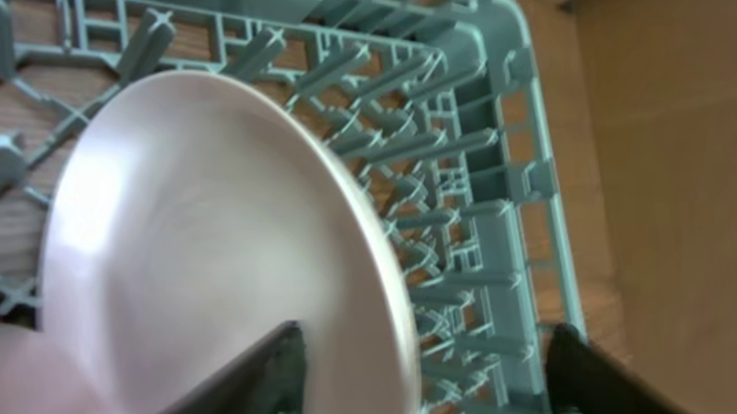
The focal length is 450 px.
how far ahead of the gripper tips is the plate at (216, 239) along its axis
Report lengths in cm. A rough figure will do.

Approx. 7 cm.

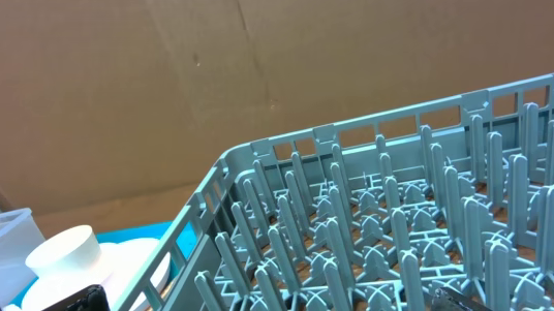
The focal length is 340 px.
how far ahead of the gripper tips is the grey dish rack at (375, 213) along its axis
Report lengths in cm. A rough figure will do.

Approx. 28 cm.

